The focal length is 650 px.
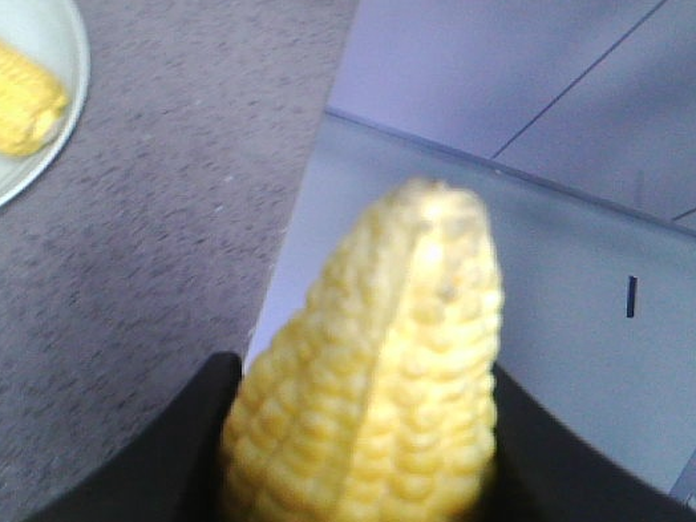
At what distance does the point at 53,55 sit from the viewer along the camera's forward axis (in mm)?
361

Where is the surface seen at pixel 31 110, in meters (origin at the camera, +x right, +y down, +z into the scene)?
(-0.157, -0.075, 0.324)

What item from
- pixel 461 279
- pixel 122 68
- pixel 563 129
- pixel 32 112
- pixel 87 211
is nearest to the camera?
pixel 461 279

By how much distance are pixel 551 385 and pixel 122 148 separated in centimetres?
106.2

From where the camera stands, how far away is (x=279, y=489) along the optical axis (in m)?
0.076

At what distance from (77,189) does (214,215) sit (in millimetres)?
75

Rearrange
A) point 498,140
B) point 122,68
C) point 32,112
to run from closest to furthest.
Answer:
point 32,112, point 122,68, point 498,140

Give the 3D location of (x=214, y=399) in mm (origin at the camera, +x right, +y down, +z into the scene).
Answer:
(-20, 21, 101)

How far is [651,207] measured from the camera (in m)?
1.234

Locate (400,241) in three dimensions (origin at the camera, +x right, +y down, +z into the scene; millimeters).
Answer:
(7, -3, 82)

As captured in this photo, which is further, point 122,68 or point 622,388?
point 622,388

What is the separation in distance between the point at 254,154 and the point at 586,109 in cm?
74.1

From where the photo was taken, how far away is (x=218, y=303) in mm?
361

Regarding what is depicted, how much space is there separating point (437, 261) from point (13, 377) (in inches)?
12.07

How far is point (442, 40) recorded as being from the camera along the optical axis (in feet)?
2.988

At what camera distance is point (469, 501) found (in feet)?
0.297

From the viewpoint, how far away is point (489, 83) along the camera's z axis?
99.4 cm

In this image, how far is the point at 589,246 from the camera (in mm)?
1331

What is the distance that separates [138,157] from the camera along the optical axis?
0.374 meters

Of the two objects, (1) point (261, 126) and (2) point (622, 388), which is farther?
(2) point (622, 388)

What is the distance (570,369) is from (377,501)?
1.273 m

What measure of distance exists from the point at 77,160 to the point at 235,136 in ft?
0.293

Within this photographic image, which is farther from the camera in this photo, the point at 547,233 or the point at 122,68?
the point at 547,233
